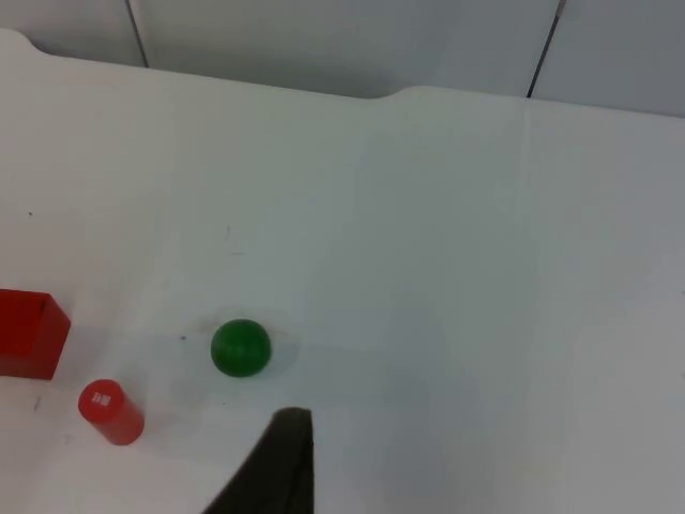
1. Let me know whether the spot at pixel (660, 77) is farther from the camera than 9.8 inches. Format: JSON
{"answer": true}
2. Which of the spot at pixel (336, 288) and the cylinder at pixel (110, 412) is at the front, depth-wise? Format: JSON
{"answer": "cylinder at pixel (110, 412)"}
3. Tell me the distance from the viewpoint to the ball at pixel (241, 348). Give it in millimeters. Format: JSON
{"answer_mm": 476}
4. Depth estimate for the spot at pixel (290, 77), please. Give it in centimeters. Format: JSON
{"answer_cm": 69.1}
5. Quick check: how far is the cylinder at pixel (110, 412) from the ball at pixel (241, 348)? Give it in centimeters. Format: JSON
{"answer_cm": 9.8}
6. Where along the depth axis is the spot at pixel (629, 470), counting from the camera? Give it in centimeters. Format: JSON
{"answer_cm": 47.2}
